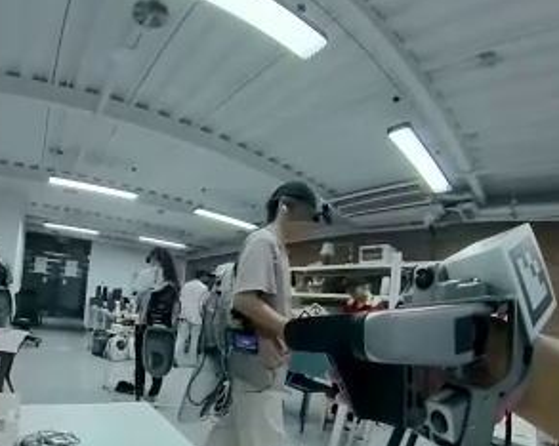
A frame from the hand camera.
Please tell me the depth of pixel (357, 225) as seen from the camera. A rough figure will do. Spell it out.

four hundred seventy-six centimetres

Pixel (218, 197) or pixel (205, 143): which one is nearer the camera?

pixel (205, 143)

what depth is pixel (123, 385) at
A rough figure will do. Spell it out.

two hundred fifty-one centimetres

So how far is pixel (357, 225) from pixel (372, 229)? A rough figure will do. Spell it out.

twenty-three centimetres

Tell me the distance from the viewpoint to pixel (372, 229). A rough figure will do. Spell it out.

four hundred sixty-six centimetres

Work out how far pixel (386, 187) is from the camera's viewpoint. A rough figure will do. Spell it out.

four hundred twelve centimetres

